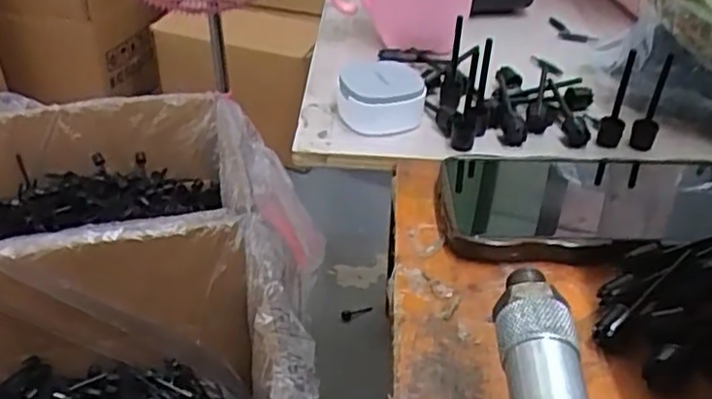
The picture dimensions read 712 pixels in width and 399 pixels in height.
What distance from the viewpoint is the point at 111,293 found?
2.608 feet

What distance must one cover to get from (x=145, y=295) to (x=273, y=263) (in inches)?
7.64

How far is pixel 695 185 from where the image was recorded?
47.7cm

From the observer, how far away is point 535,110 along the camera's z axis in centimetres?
44.3

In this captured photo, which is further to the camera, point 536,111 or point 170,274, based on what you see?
point 170,274

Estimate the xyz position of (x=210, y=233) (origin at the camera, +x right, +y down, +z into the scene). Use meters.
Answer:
(-0.164, 0.039, 0.769)

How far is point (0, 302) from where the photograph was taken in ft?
2.48

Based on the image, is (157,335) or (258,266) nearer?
(258,266)

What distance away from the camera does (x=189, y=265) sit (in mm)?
793

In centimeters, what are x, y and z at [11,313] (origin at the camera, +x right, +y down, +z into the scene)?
(-38.8, 12.8, 76.9)

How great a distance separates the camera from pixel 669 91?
435 millimetres

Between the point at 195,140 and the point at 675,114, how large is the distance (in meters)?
0.75

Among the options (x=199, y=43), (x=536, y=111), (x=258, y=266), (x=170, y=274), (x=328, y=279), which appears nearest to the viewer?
(x=536, y=111)

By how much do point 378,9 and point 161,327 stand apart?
0.47m

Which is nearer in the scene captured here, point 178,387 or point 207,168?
point 178,387

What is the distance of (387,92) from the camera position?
0.43 meters

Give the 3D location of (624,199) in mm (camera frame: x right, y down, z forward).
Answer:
(188, 0, 479)

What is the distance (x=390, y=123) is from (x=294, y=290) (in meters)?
0.43

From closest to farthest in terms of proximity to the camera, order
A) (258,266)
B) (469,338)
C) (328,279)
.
(469,338)
(258,266)
(328,279)

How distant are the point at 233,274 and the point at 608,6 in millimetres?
494

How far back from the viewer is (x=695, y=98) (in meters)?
0.43

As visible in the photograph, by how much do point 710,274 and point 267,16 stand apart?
1.27m

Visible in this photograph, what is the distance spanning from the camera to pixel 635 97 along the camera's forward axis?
1.517 ft
